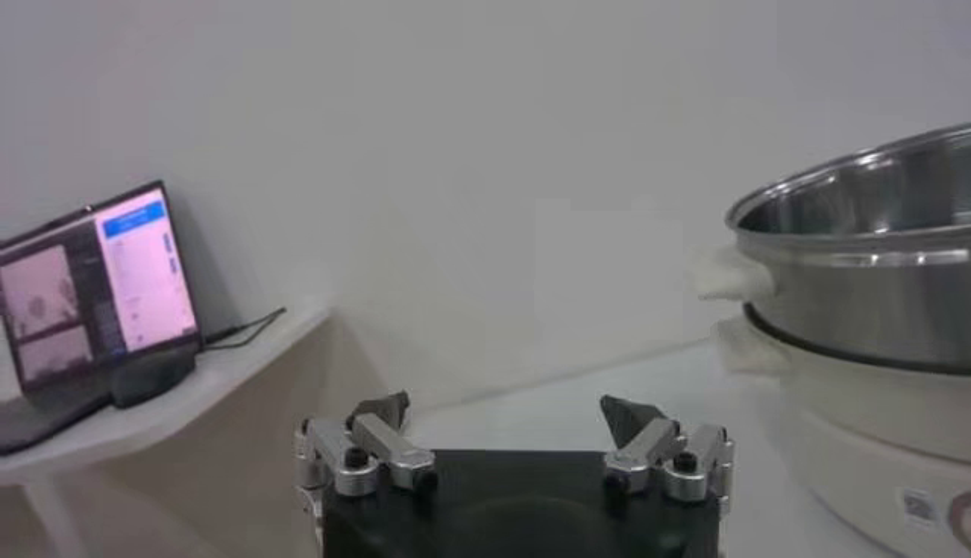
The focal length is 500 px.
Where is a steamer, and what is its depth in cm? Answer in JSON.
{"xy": [867, 305], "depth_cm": 25.8}
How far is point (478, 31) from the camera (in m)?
0.627
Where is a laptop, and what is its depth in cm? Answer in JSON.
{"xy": [96, 297], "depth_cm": 75.8}
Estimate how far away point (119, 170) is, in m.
0.748
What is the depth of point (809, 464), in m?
0.367
